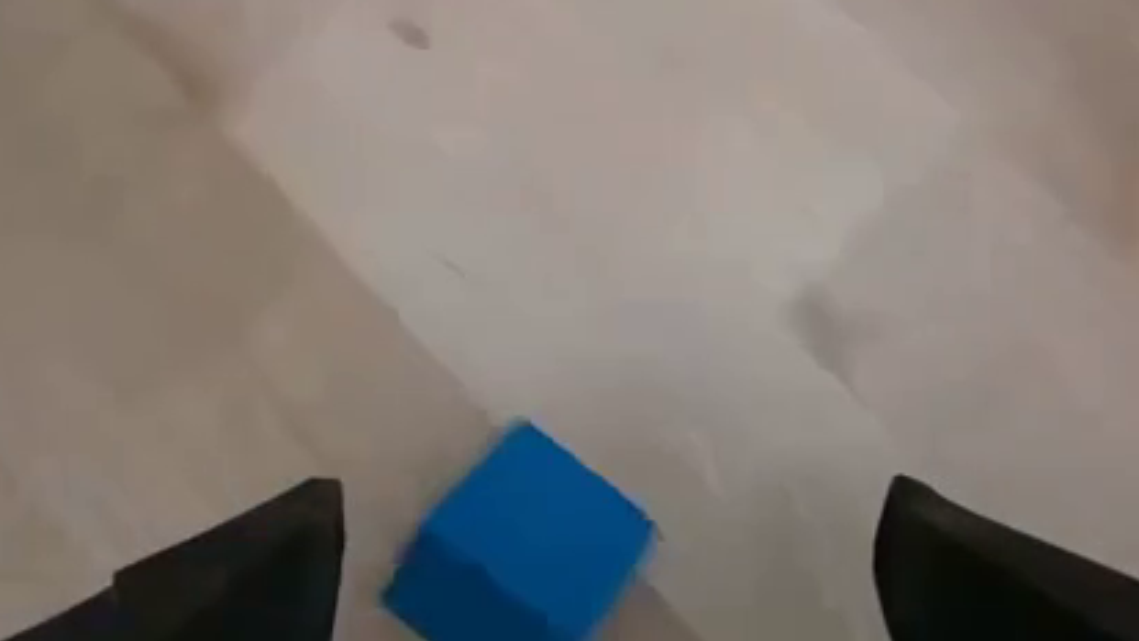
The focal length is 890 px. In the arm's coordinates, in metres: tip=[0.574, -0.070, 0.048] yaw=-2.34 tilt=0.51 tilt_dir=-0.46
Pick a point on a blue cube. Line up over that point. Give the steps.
Blue cube: pixel (518, 559)
Where the gripper would land: (635, 499)
Gap right in the image ≈ -0.019 m
Gap up in the image ≈ -0.010 m
Image right, in the arm's axes = (cos(yaw), sin(yaw)) = (cos(-2.34), sin(-2.34)) = (-0.696, -0.718)
Image up, in the arm's axes = (-sin(yaw), cos(yaw)) = (0.718, -0.696)
Move = gap right × image right + gap up × image up = -0.019 × (-0.696, -0.718) + (-0.010) × (0.718, -0.696) = (0.006, 0.021) m
New position = tip + move = (0.574, -0.070) + (0.006, 0.021) = (0.580, -0.049) m
Distance to move = √(0.006² + 0.021²) = 0.022 m
Already lined up (within 0.02 m)? 0.022 ≥ 0.02, so no
